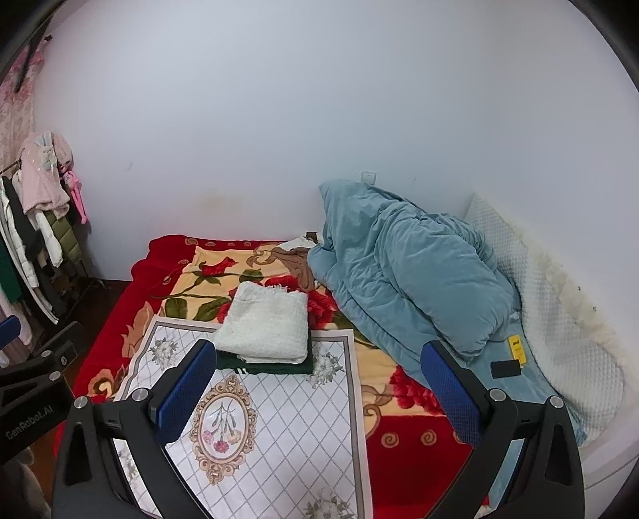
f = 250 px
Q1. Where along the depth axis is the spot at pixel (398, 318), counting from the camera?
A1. 83.2 cm

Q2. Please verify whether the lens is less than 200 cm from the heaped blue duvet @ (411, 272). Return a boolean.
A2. true

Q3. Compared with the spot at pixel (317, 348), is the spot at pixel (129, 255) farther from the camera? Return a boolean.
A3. true

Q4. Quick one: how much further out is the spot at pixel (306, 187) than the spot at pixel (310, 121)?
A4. 21.9 cm

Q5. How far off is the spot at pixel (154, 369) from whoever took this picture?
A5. 72.6 cm

